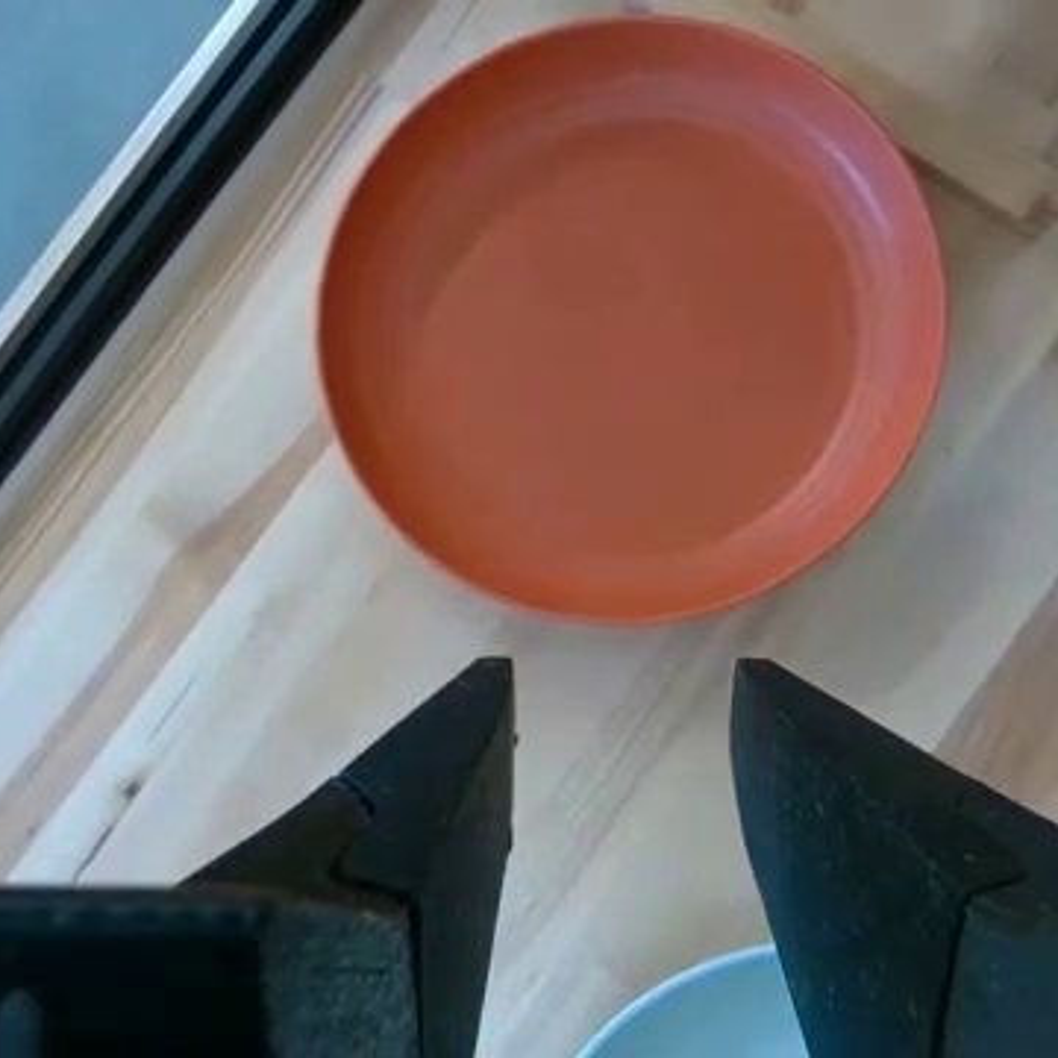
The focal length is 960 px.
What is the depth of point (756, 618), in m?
0.314
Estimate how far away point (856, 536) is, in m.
0.313
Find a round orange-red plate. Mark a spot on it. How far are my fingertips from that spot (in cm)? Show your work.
Where the fingertips would meet: at (635, 703), depth ≈ 11.0 cm
Round orange-red plate: at (636, 292), depth ≈ 32.4 cm
Forward = object depth - fingertip depth = 32.4 - 11.0 = 21.4 cm
Right of the fingertips ≈ 2.0 cm
Down from the fingertips ≈ -10.2 cm
Distance = √(forward² + right² + down²) = √(21.4² + 2.0² + (-10.2)²) = 23.8 cm
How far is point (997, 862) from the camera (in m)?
0.062
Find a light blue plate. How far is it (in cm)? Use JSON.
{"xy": [712, 1015], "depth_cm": 28.6}
